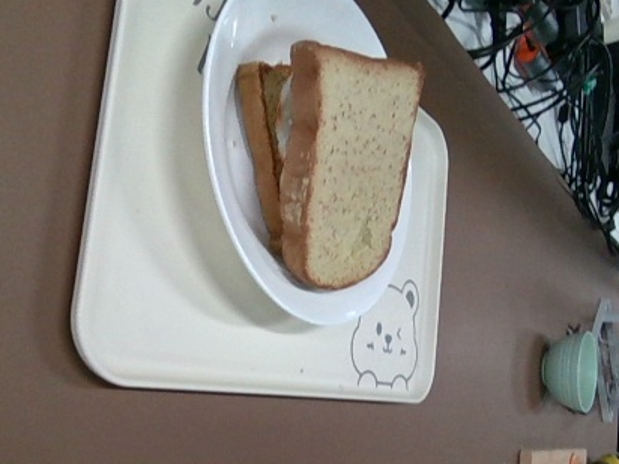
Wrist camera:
Okay, the round white plate at (289, 3) versus the blue bowl at (573, 359): which one's closer to the camera? -> round white plate
How wide is the blue bowl at (573, 359), so I know how far to open the claw in cm? Digits only. -> 8.4
How much distance separates the camera from the bread at (355, 101) in cm? Digits only. -> 34.6
